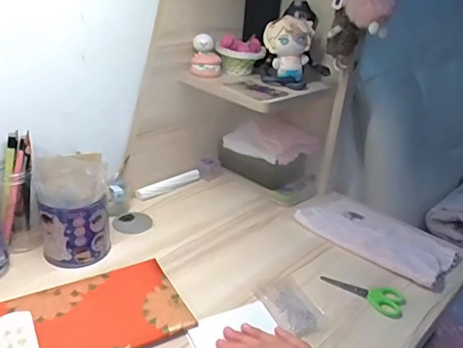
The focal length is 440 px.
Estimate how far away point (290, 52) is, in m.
0.677
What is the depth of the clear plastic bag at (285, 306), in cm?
54.5
